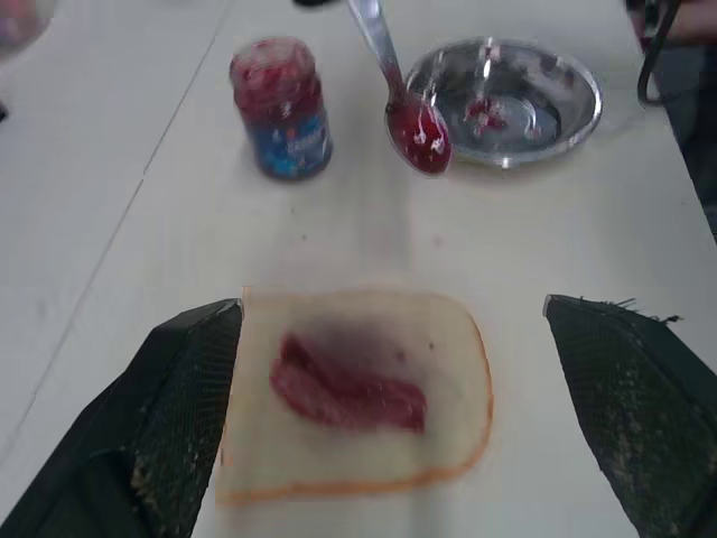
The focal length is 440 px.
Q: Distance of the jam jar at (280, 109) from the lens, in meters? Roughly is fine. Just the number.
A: 0.27
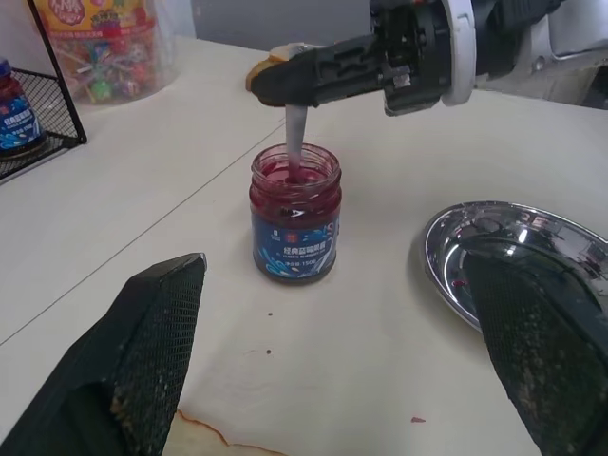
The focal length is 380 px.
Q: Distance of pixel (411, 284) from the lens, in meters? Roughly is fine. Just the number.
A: 0.26
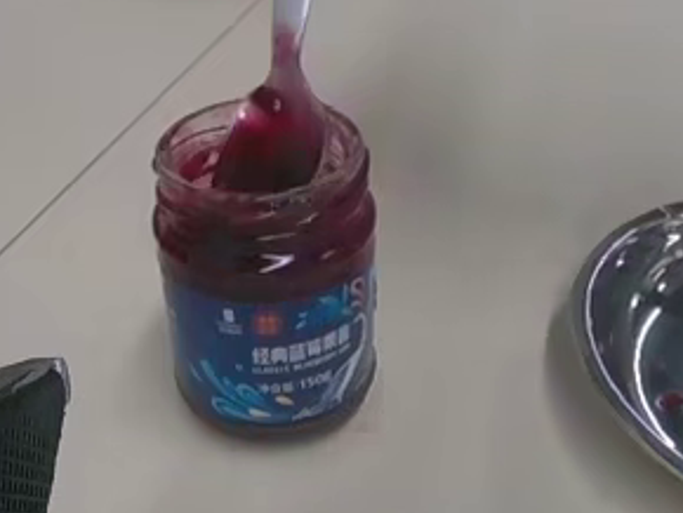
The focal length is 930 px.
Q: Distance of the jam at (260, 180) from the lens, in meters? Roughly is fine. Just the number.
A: 0.23
